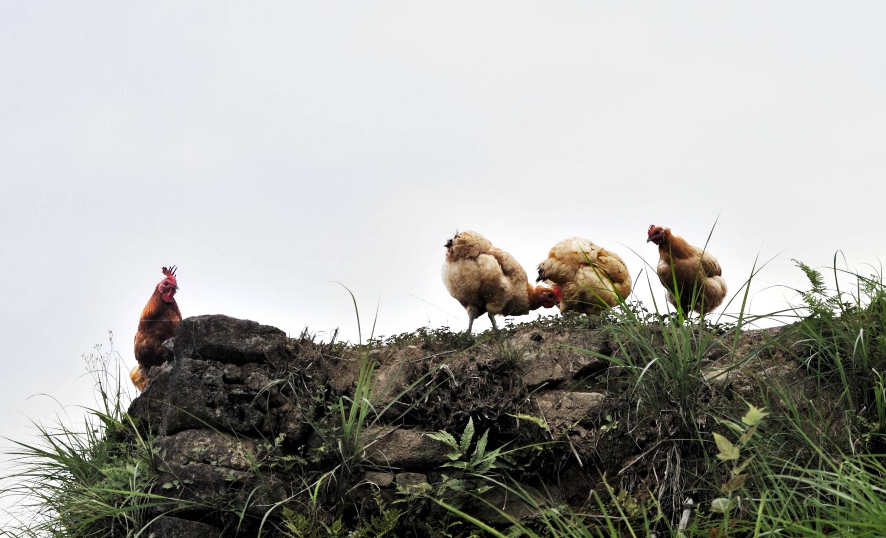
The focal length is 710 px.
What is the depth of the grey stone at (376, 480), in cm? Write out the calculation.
Edge pixels: (362, 477), (393, 480)
Physical size ≈ 21.4 cm
Size in the image = √((393 - 362)² + (480 - 477)²) = 31 px
Distance from the camera = focal length × physical size / size in the image = 710 × 21.4 / 31 = 490.1 cm
